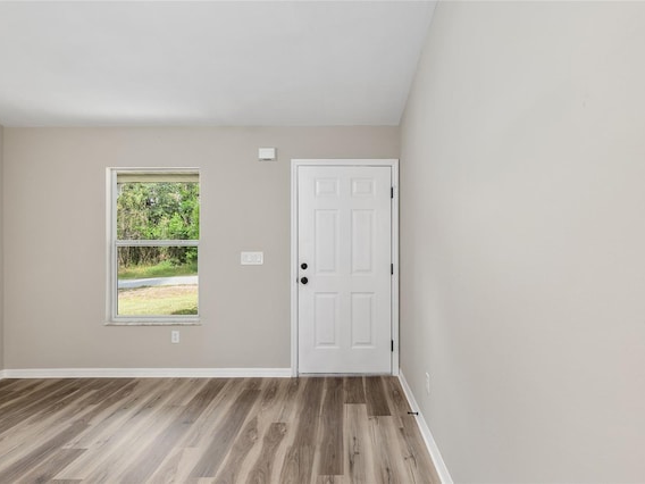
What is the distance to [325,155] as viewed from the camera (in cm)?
389

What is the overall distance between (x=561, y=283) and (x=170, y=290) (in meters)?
3.84

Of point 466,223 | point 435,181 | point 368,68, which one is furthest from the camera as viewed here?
point 368,68

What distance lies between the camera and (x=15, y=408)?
3206 millimetres

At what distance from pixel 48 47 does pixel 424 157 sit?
2485mm

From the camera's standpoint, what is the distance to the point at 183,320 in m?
4.01

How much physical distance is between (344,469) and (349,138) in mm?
2884

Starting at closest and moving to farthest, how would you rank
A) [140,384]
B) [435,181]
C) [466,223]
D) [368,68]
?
[466,223] → [435,181] → [368,68] → [140,384]

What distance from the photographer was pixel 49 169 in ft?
13.1

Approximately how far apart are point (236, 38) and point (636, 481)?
2598 millimetres

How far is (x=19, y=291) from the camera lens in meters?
3.99

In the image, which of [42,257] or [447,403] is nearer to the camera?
[447,403]

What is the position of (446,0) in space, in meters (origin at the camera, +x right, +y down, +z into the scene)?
(0.60, -1.16, 1.85)

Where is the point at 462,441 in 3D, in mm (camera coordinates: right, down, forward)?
(611, 866, 1672)

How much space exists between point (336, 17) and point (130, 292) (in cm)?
333

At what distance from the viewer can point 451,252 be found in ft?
6.08

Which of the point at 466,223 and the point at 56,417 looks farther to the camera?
the point at 56,417

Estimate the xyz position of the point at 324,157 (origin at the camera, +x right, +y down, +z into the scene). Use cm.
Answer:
(2, -84, 388)

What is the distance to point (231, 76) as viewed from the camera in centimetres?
289

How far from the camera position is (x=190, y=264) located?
159 inches

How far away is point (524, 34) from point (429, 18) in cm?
129

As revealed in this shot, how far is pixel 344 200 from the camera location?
12.6ft

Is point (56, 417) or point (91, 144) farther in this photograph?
point (91, 144)
